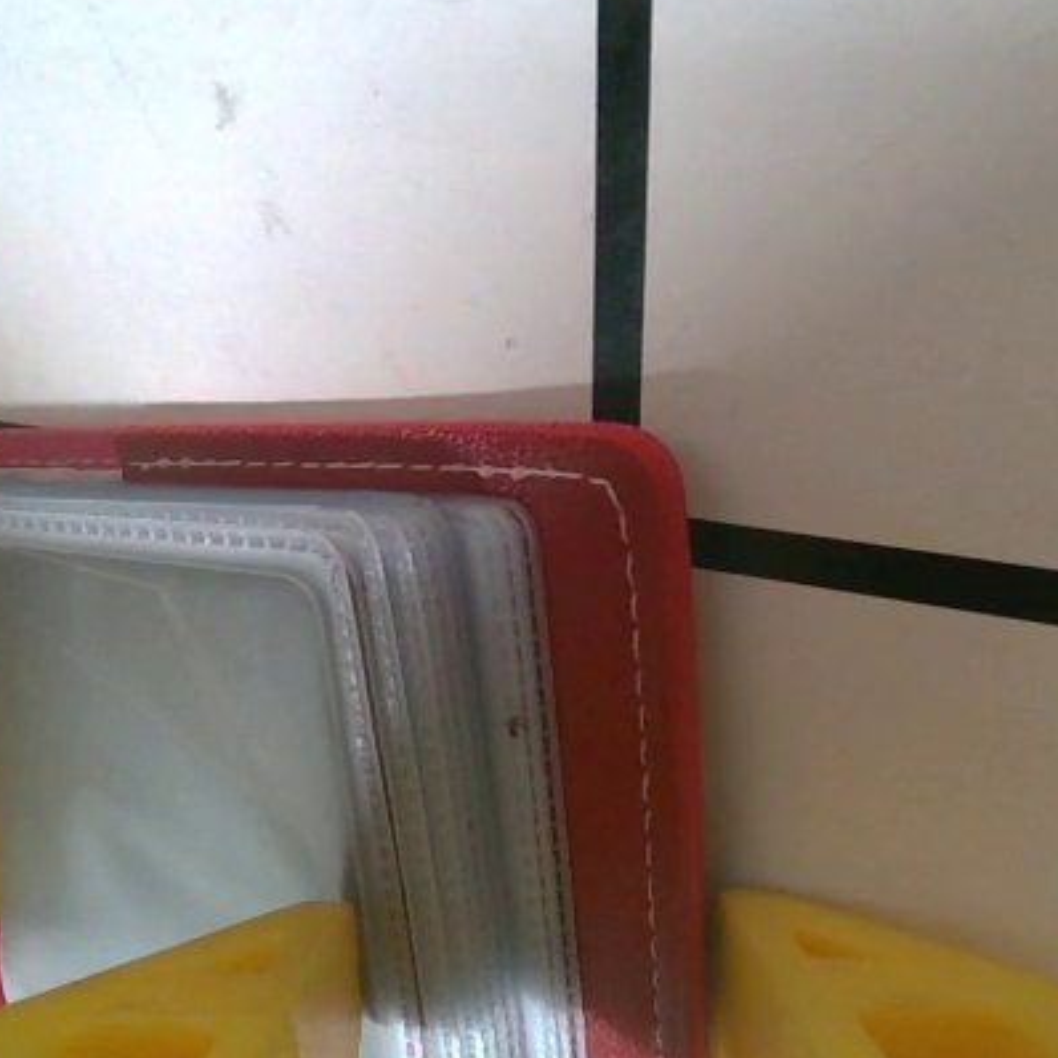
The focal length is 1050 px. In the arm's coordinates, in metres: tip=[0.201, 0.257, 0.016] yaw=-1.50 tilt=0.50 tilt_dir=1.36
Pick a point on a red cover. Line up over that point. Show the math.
Red cover: at (607, 716)
Where the gripper would land: (535, 951)
Error right in the picture: about 0.007 m
Error up in the picture: about 0.026 m
Picture right, in the arm's axes = (cos(yaw), sin(yaw)) = (cos(-1.50), sin(-1.50)) = (0.071, -0.997)
Picture up, in the arm's axes = (-sin(yaw), cos(yaw)) = (0.997, 0.071)
Move = error right * picture right + error up * picture up = 0.007 * (0.071, -0.997) + 0.026 * (0.997, 0.071) = (0.026, -0.005) m
Target = tip + move = (0.201, 0.257) + (0.026, -0.005) = (0.227, 0.252) m
Length of the move = sqrt(0.026^2 + (-0.005)^2) = 0.026 m
Lined up to begin with (within 0.02 m)? 0.026 >= 0.02, so no
